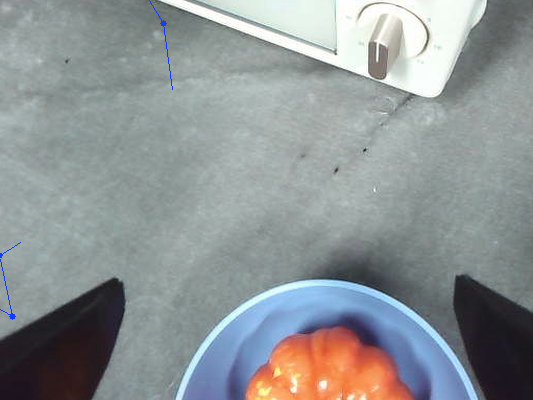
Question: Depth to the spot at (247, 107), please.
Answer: Roughly 31.4 cm.

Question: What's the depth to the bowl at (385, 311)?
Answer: 22.3 cm.

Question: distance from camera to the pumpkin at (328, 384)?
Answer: 20.2 cm or so.

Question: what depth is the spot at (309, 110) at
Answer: It's roughly 30.7 cm from the lens.

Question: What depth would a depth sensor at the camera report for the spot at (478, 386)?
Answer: I'd say 24.7 cm.

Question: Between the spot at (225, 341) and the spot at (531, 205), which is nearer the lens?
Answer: Pretty sure it's the spot at (225, 341).

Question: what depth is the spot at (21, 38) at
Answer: It's 35.7 cm away.

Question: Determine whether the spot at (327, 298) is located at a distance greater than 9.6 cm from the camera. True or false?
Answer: true

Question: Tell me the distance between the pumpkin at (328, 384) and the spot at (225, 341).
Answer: The distance is about 5.5 cm.

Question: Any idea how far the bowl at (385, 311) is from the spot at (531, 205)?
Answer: It comes to 11.9 cm.

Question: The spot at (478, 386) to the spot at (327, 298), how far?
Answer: Straight line: 9.6 cm.

